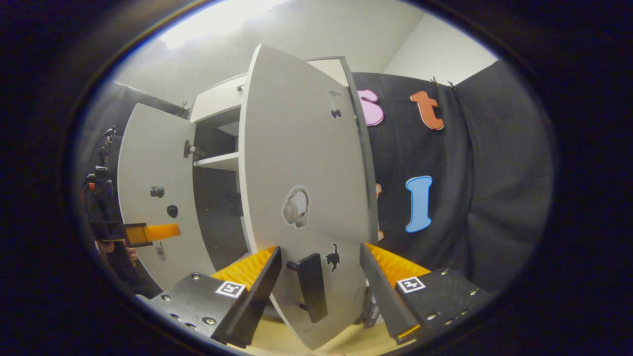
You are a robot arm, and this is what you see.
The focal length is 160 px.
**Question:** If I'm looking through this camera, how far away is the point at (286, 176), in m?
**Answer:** Roughly 0.164 m.

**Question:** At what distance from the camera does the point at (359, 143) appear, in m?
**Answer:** Roughly 0.303 m.

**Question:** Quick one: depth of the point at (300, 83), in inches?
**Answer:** Roughly 7.6 in.

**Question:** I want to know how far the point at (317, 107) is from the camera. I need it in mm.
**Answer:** Roughly 214 mm.

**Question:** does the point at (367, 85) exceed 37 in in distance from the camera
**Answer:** No.

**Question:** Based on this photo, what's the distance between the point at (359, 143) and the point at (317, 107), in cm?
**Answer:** Roughly 12.8 cm.

